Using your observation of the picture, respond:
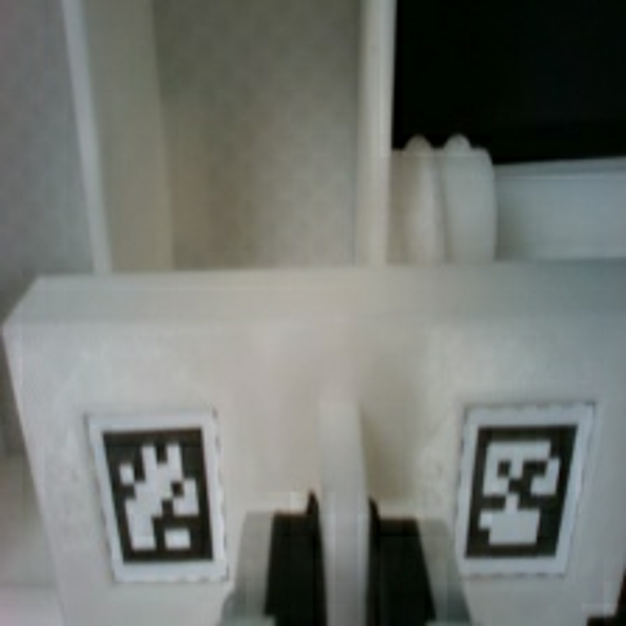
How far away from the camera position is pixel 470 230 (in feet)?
0.323

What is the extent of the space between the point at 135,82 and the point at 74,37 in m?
0.024

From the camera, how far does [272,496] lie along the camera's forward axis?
78mm

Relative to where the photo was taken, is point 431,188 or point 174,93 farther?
point 174,93

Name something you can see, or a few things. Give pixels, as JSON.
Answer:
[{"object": "white cabinet block", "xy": [308, 350]}]

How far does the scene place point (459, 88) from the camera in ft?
0.422

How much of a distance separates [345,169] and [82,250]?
3.33 inches

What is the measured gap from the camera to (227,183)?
0.443 ft

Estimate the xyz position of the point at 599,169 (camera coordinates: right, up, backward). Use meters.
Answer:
(0.079, 0.022, -0.124)

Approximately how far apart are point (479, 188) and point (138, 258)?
0.084 metres

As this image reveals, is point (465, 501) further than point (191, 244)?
No

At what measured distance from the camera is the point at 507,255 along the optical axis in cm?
12.7

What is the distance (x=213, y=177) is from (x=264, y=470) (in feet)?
0.238

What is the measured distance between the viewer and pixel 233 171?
13.4 centimetres

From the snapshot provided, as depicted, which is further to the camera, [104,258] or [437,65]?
[437,65]

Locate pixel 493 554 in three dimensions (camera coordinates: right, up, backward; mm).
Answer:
(32, -25, -81)

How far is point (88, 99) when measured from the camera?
0.304ft

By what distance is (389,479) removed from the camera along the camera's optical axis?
78 millimetres
